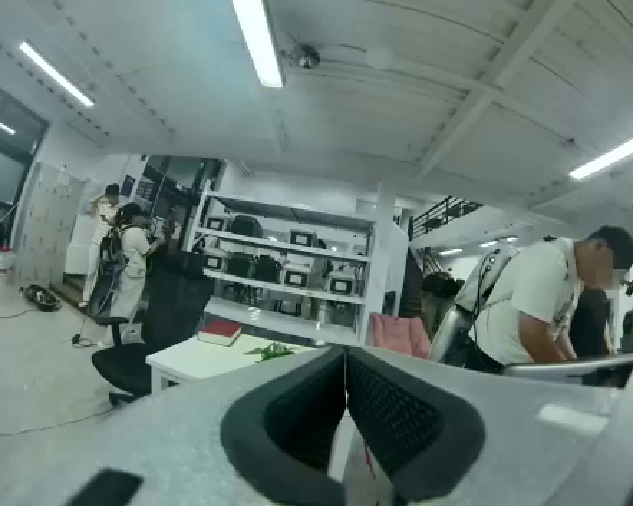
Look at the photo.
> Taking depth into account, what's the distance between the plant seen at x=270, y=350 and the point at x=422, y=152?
2.81 metres
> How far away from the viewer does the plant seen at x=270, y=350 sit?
0.76 metres
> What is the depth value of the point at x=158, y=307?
1.38 metres
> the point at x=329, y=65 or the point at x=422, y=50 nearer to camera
the point at x=422, y=50
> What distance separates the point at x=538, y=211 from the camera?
2.45 metres
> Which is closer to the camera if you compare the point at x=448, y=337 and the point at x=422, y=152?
the point at x=448, y=337
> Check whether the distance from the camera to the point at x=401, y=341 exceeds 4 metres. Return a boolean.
false
